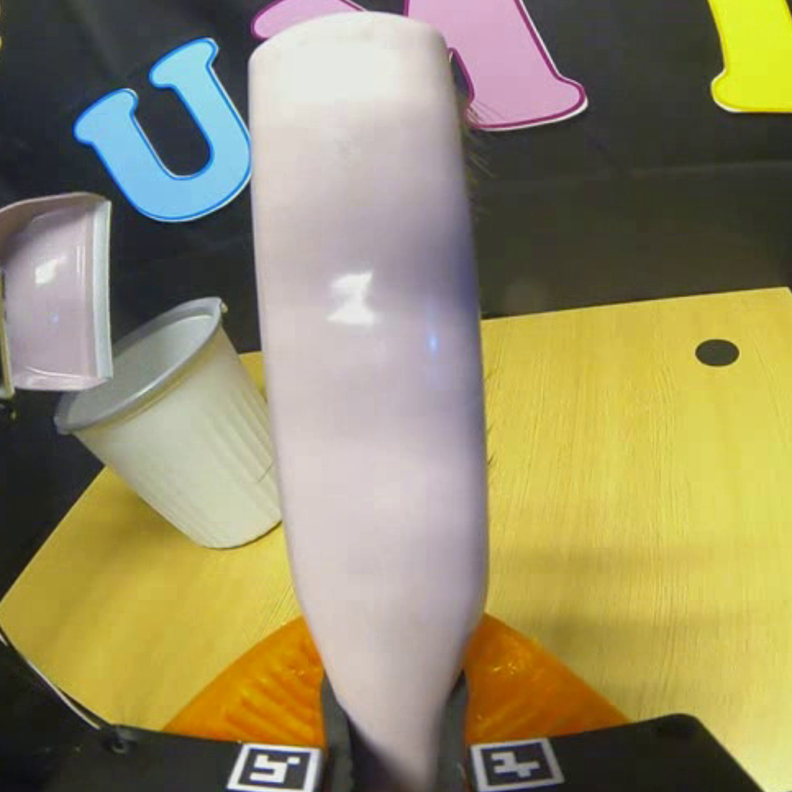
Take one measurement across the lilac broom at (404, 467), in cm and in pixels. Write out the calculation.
True size: about 3.8 cm
Edge pixels: (278, 478), (486, 461)
Size in pixels = sqrt((486 - 278)^2 + (478 - 461)^2) = 209 px
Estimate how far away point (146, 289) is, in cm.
92.8
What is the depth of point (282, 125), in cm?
8.5
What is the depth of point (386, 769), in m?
0.087
